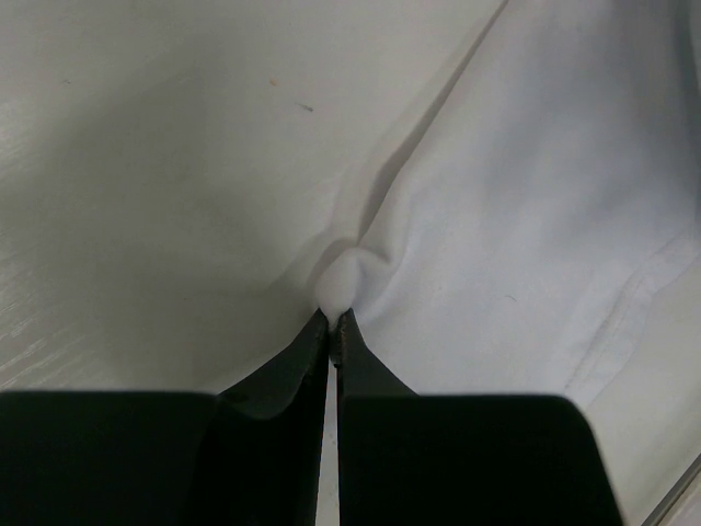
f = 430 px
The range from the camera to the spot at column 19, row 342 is 10.7 cm.
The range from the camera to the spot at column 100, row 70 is 10.1 cm.
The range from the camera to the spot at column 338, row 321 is 13.2 cm.
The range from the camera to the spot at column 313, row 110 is 12.7 cm.
